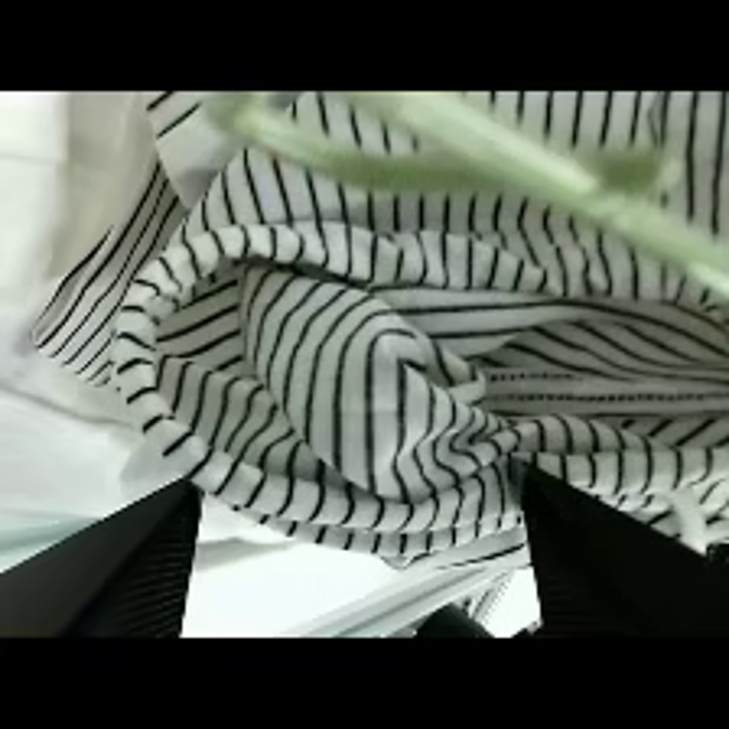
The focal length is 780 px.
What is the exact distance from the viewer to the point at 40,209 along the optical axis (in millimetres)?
167

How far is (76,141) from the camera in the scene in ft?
0.536

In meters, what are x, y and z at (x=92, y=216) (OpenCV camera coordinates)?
(-0.054, -0.035, 0.170)

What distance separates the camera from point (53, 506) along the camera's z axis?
234 millimetres

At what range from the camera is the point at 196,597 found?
0.324 m

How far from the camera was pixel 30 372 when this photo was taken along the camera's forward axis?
199 mm

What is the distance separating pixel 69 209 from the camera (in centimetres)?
17.0

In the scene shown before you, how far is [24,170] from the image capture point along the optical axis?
0.527 ft

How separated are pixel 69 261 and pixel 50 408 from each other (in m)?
0.054

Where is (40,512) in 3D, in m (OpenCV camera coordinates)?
(-0.089, 0.040, 0.232)

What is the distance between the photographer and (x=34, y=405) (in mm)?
207

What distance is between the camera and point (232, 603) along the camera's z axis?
0.350 meters

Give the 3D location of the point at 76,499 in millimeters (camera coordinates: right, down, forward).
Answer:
(-81, 38, 239)
